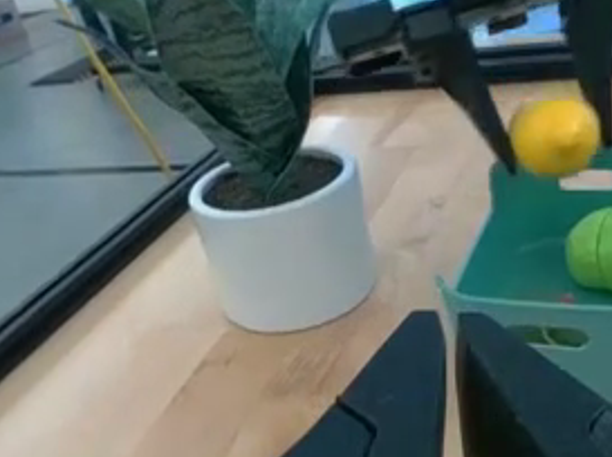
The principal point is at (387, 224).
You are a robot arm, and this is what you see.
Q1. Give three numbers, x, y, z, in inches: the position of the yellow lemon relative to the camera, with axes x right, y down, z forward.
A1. (3.0, -1.8, 13.0)

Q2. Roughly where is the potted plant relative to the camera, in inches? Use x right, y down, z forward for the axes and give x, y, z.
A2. (-2.4, -0.4, 15.5)

